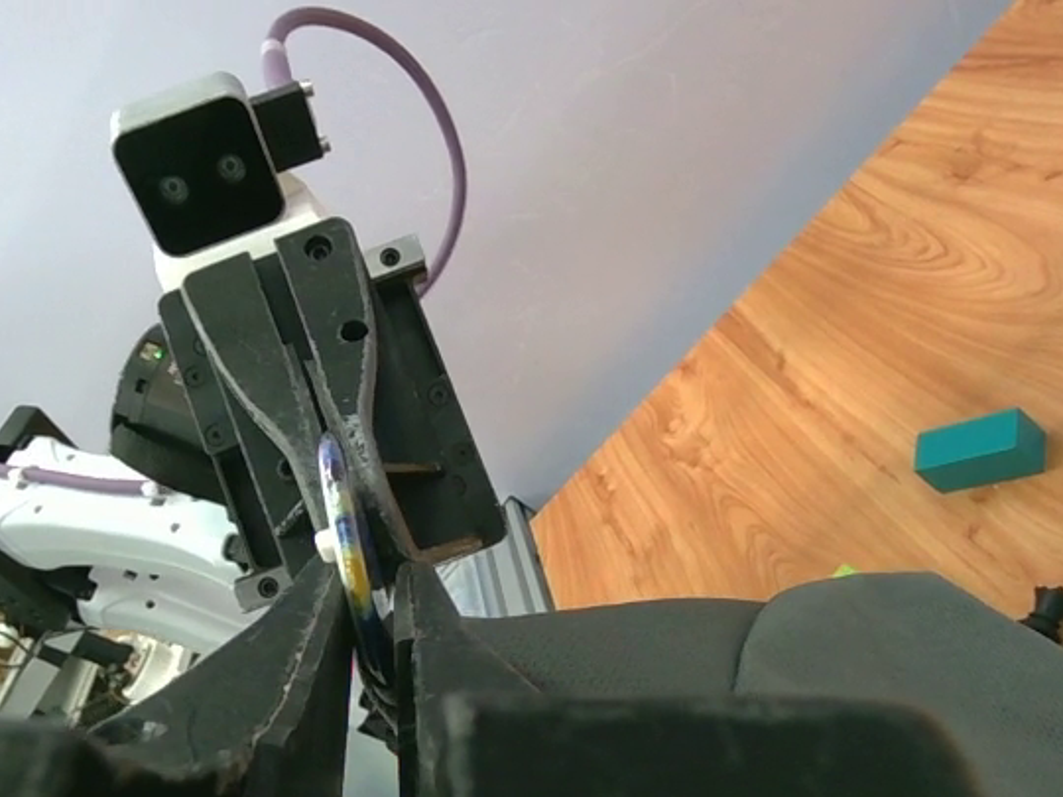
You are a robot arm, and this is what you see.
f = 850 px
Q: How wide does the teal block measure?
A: 0.033 m
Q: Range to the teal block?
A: 0.410 m
